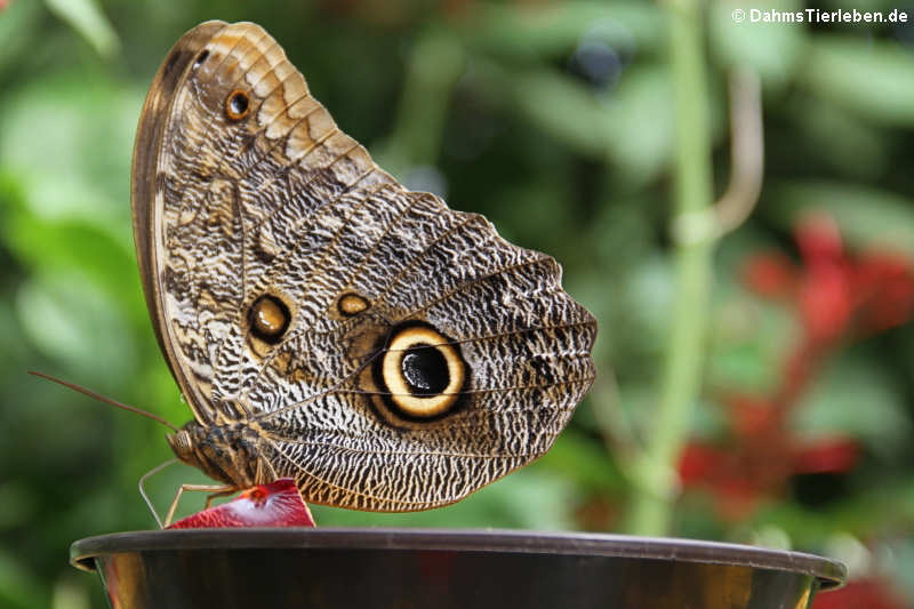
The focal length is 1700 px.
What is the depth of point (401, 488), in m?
0.303
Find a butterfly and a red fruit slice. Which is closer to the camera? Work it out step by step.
Butterfly: at (334, 296), depth ≈ 30.3 cm
Red fruit slice: at (255, 510), depth ≈ 25.9 cm
Depths: 25.9 < 30.3
Answer: red fruit slice
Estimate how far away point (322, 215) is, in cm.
30.5
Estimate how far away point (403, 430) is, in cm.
30.4
